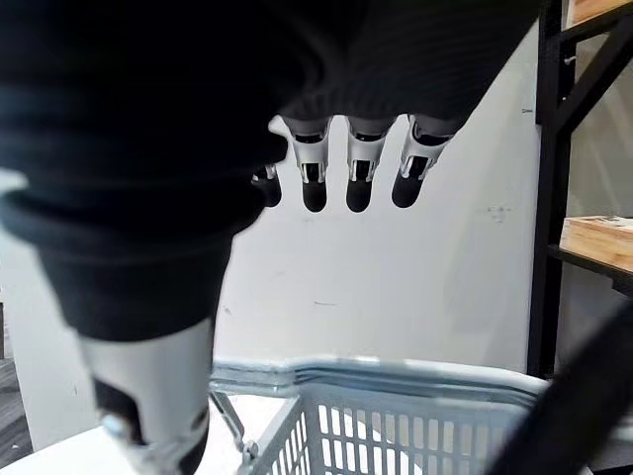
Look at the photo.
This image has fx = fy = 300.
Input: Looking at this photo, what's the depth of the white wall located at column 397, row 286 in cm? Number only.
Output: 59.8
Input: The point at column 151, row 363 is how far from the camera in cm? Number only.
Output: 6.5
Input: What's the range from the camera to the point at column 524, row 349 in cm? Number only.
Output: 60.9
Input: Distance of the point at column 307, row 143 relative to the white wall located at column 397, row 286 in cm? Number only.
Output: 50.3
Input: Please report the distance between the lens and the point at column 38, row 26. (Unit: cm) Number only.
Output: 3.7
